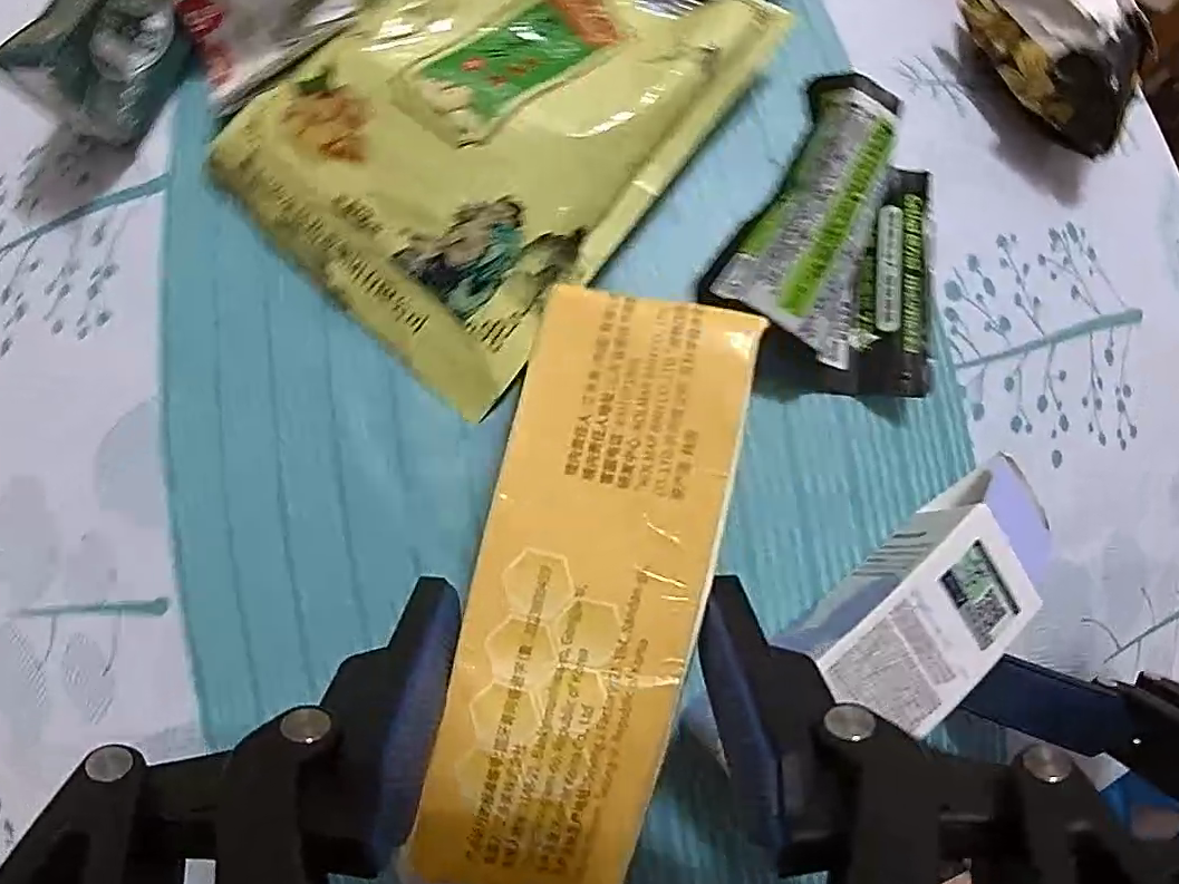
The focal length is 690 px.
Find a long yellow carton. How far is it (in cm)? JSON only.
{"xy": [601, 535], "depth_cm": 11.7}
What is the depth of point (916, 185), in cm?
18.7
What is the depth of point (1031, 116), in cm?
20.7
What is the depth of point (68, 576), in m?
0.15
